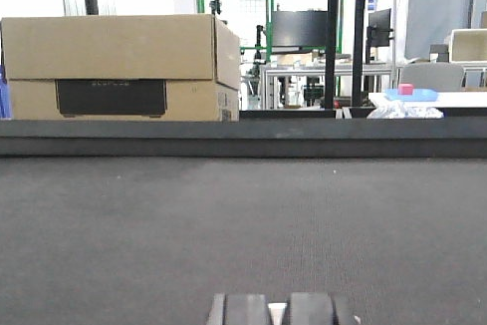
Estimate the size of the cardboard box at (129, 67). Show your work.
Real span ≈ 49.2 cm
Opposite edges: (5, 67), (238, 67)
Apparent span = 238 - 5 = 233 px
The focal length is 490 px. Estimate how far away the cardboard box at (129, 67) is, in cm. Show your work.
Depth = focal length · real span / apparent span = 490 · 49.2 / 233 = 103.5 cm
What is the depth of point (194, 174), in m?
0.906
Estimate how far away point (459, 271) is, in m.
0.519
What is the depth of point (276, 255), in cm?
56.7
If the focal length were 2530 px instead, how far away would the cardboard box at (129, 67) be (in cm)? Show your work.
Depth = focal length · real span / apparent span = 2530 · 49.2 / 233 = 534.2 cm
